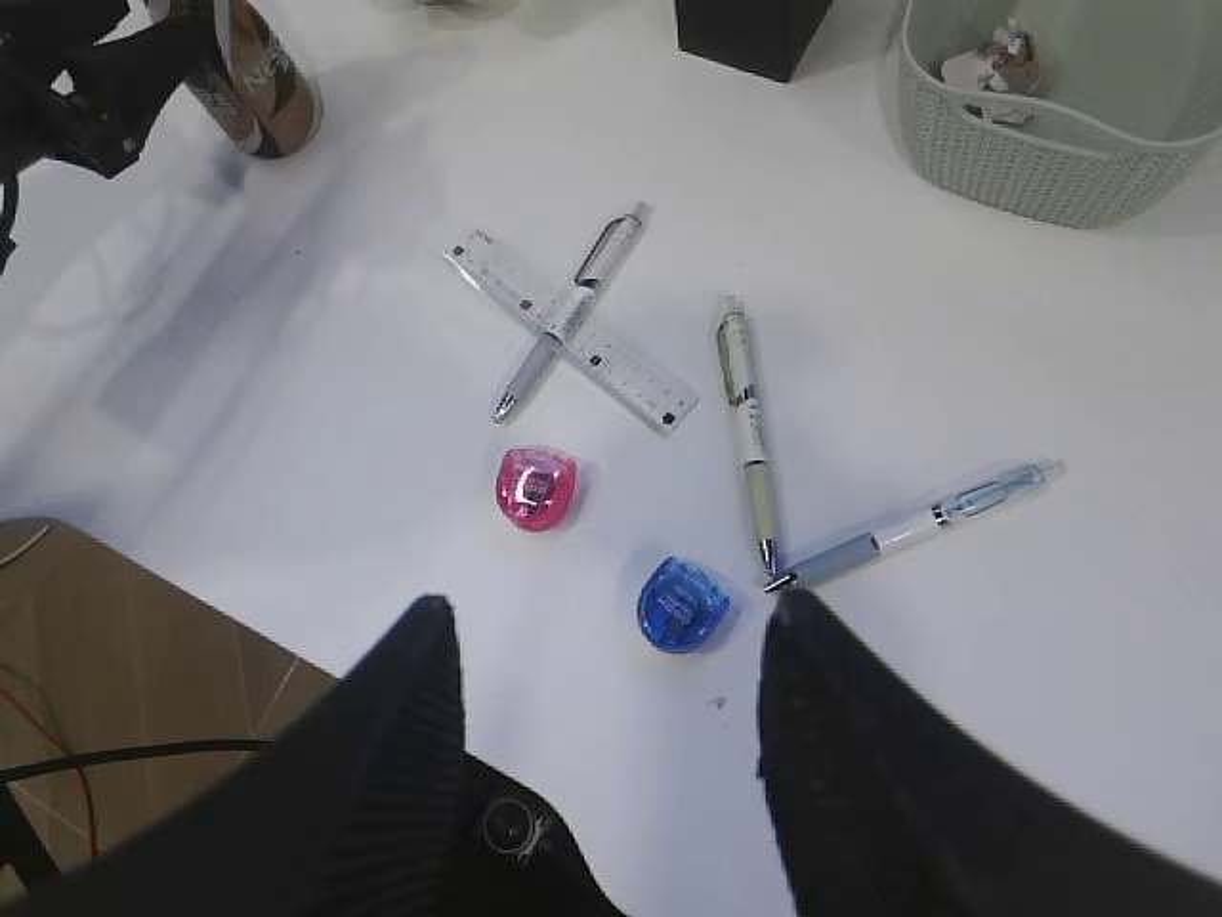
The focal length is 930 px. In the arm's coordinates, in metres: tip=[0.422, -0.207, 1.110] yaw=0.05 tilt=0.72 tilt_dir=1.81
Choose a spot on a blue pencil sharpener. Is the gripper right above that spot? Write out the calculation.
Blue pencil sharpener: at (680, 610)
Going straight down, the gripper lands at: (713, 669)
Offset right in the image ~ -0.013 m
Offset up in the image ~ 0.026 m
Image right, in the arm's axes = (cos(yaw), sin(yaw)) = (cos(0.05), sin(0.05)) = (0.999, 0.050)
Image up, in the arm's axes = (-sin(yaw), cos(yaw)) = (-0.050, 0.999)
Move = offset right * image right + offset up * image up = -0.013 * (0.999, 0.050) + 0.026 * (-0.050, 0.999) = (-0.014, 0.025) m
Goal = tip + move = (0.422, -0.207) + (-0.014, 0.025) = (0.408, -0.182) m
Distance to move = sqrt((-0.014)**2 + 0.025**2) = 0.029 m
Lined up (within 0.02 m)? 0.029 >= 0.02, so no
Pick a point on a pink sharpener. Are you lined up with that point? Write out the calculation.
Pink sharpener: at (537, 482)
Going straight down, the gripper lands at: (713, 669)
Offset right in the image ~ -0.082 m
Offset up in the image ~ 0.091 m
Image right, in the arm's axes = (cos(yaw), sin(yaw)) = (cos(0.05), sin(0.05)) = (0.999, 0.050)
Image up, in the arm's axes = (-sin(yaw), cos(yaw)) = (-0.050, 0.999)
Move = offset right * image right + offset up * image up = -0.082 * (0.999, 0.050) + 0.091 * (-0.050, 0.999) = (-0.086, 0.087) m
Goal = tip + move = (0.422, -0.207) + (-0.086, 0.087) = (0.336, -0.120) m
Distance to move = sqrt((-0.086)**2 + 0.087**2) = 0.122 m
Lined up (within 0.02 m)? 0.122 >= 0.02, so no
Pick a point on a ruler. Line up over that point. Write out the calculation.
Ruler: at (608, 362)
Going straight down, the gripper lands at: (713, 669)
Offset right in the image ~ -0.049 m
Offset up in the image ~ 0.159 m
Image right, in the arm's axes = (cos(yaw), sin(yaw)) = (cos(0.05), sin(0.05)) = (0.999, 0.050)
Image up, in the arm's axes = (-sin(yaw), cos(yaw)) = (-0.050, 0.999)
Move = offset right * image right + offset up * image up = -0.049 * (0.999, 0.050) + 0.159 * (-0.050, 0.999) = (-0.057, 0.156) m
Goal = tip + move = (0.422, -0.207) + (-0.057, 0.156) = (0.365, -0.051) m
Distance to move = sqrt((-0.057)**2 + 0.156**2) = 0.166 m
Already lined up (within 0.02 m)? 0.166 >= 0.02, so no
